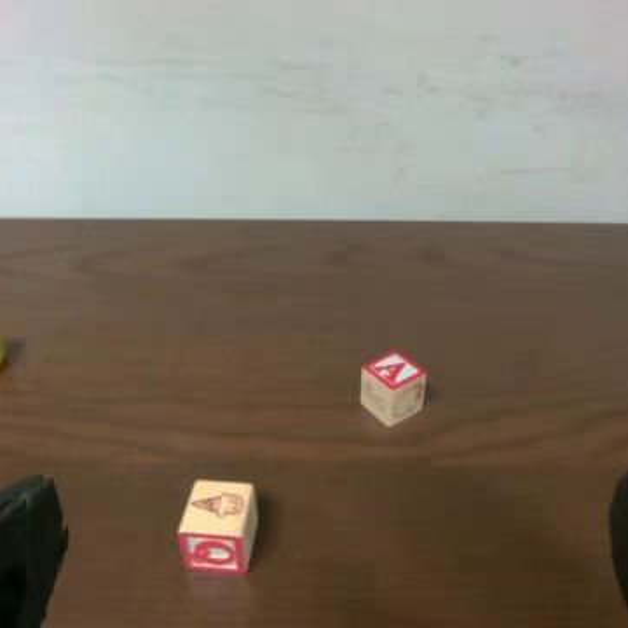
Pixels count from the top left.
the block at (218, 517) depth value: 26.0 centimeters
the block at (218, 517) offset left or right: Left by 5.1 centimeters
